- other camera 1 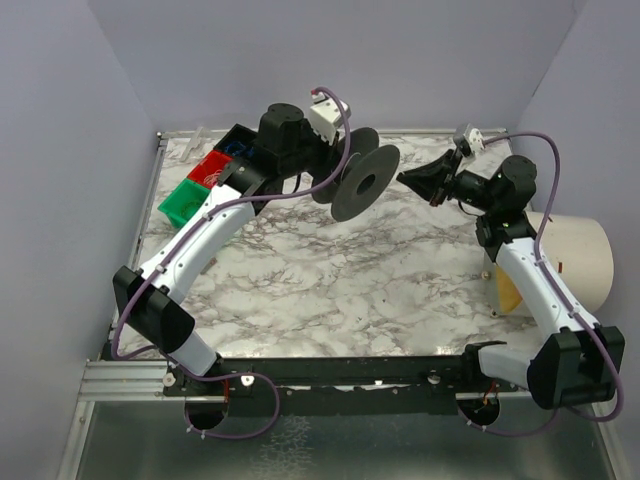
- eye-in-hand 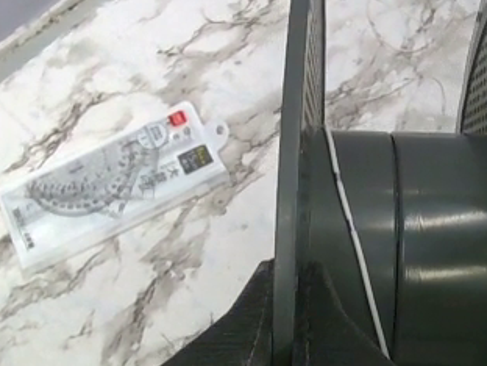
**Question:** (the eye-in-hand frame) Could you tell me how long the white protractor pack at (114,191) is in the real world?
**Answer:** 192 mm

